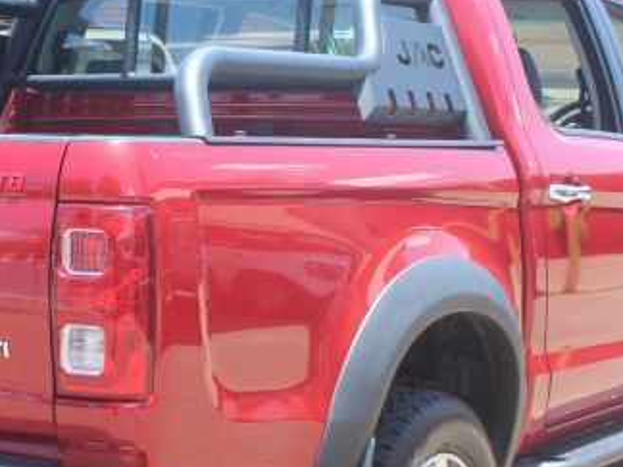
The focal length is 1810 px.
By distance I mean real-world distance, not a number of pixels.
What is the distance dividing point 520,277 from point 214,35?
4.16ft

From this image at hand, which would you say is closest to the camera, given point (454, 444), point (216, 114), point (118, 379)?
point (118, 379)

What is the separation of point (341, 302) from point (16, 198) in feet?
2.51

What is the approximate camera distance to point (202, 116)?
3.60m

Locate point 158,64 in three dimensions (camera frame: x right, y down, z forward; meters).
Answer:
(-0.45, -0.50, 5.35)

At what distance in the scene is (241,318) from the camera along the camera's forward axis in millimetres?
3521

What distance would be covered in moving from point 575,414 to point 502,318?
0.89m

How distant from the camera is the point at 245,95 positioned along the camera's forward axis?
5.06m

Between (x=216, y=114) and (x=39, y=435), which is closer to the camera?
(x=39, y=435)

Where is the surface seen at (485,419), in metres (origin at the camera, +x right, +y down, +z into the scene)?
(0.45, 0.48, 4.66)

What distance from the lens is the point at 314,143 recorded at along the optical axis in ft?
12.5

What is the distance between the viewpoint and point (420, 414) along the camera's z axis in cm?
410

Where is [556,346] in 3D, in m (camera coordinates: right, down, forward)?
(0.65, 0.30, 4.87)

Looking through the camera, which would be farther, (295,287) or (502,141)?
(502,141)

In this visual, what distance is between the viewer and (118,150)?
331cm

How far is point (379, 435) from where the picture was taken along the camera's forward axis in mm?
4012

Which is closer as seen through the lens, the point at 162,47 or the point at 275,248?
the point at 275,248

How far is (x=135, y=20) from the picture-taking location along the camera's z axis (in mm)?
5424

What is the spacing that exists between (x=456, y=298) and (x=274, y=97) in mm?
1099

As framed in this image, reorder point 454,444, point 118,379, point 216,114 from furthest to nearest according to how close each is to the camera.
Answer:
point 216,114
point 454,444
point 118,379

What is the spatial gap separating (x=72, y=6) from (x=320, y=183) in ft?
6.71

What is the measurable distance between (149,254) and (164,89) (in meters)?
2.00

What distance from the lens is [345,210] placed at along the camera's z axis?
382 cm
